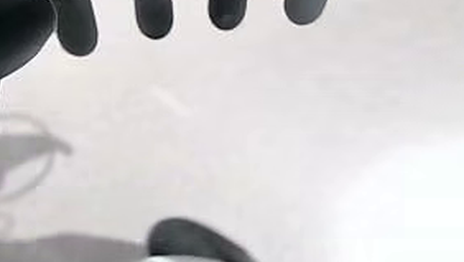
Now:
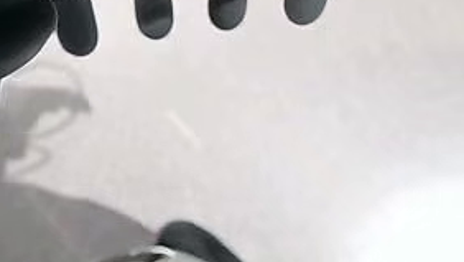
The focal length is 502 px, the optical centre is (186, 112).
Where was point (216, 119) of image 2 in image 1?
[194, 106]
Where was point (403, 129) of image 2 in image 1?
[384, 85]
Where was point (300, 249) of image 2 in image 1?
[301, 225]
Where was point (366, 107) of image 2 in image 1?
[343, 69]
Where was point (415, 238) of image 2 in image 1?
[415, 192]
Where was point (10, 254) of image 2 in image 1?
out of view
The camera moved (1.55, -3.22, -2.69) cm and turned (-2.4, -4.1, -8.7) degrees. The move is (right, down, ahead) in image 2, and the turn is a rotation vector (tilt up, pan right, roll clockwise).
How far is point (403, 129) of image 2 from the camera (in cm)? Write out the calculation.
Same point in image 1: (384, 85)
Lens distortion: small
Without the rotation = (384, 85) rotated by (2.4, 4.1, 8.7) degrees = (431, 97)
Disparity in y = 97 − 129 = -32 px
Pixels from centre = 97 − 112 = -15 px
Depth = (focal length × move down − pixels from centre × move ahead) / disparity = (502 × (-3.22) − (-15) × (-2.69)) / (-32) = (-1616.44 − 40.35) / (-32) = -1656.79 / (-32) = 51.8 cm
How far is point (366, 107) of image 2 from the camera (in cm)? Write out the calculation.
Same point in image 1: (343, 69)
Lens distortion: small
Without the rotation = (343, 69) rotated by (2.4, 4.1, 8.7) degrees = (390, 74)
Disparity in y = 74 − 107 = -33 px
Pixels from centre = 74 − 112 = -38 px
Depth = (focal length × move down − pixels from centre × move ahead) / disparity = (502 × (-3.22) − (-38) × (-2.69)) / (-33) = (-1616.44 − 102.22) / (-33) = -1718.66 / (-33) = 52.1 cm
